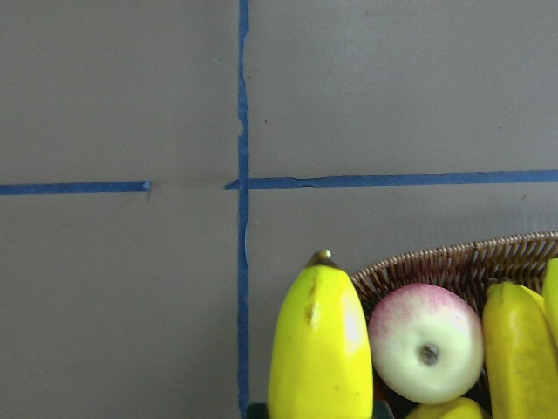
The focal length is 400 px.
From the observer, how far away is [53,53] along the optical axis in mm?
405

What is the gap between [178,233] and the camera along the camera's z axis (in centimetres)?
37.4

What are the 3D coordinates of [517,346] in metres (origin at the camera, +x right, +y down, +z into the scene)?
(0.147, 0.086, 0.249)

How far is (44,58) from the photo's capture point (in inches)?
15.98

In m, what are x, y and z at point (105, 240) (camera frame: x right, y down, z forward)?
(-0.165, 0.031, 0.381)

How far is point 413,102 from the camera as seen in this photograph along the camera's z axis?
1.186ft

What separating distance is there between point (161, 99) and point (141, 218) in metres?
0.12

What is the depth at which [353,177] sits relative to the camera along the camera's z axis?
0.36m

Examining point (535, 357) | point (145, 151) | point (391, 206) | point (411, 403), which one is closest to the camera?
point (535, 357)

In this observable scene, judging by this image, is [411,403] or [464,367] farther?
[411,403]

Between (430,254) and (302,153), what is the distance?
141 millimetres

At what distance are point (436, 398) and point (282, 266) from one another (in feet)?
0.51

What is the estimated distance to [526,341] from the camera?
0.25 metres

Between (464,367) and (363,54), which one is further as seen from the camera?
(363,54)

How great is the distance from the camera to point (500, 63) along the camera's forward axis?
1.169 feet

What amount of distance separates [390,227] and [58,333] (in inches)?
12.65

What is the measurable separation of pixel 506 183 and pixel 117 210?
1.156 feet

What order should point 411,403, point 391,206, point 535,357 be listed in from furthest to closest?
point 391,206 > point 411,403 > point 535,357

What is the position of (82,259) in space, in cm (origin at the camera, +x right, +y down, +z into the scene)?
(-18.7, 4.9, 38.2)

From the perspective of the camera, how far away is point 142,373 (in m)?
0.36

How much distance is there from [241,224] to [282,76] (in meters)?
0.14

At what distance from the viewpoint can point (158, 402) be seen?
36.1 cm

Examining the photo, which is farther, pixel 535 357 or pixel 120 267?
pixel 120 267
